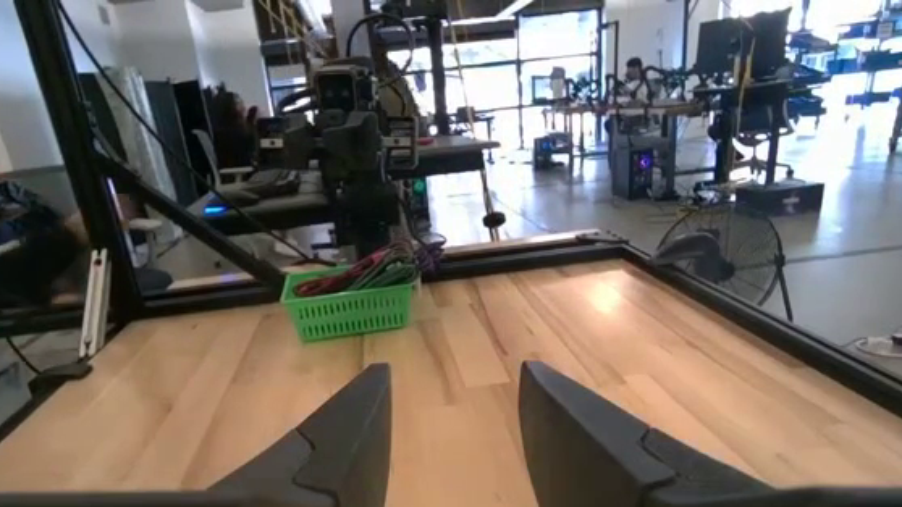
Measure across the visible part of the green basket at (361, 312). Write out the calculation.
Actual span ≈ 13.6 cm
Edges: (286, 309), (411, 291)
Span in the image = √((411 - 286)² + (309 - 291)²) = 126 px
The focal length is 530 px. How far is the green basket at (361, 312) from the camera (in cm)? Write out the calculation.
Depth = focal length · actual span / span in the image = 530 · 13.6 / 126 = 57.2 cm
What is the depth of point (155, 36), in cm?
487.8
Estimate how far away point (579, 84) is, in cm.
488.3
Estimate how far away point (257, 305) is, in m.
0.752
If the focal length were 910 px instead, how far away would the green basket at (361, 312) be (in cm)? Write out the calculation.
Depth = focal length · actual span / span in the image = 910 · 13.6 / 126 = 98.2 cm
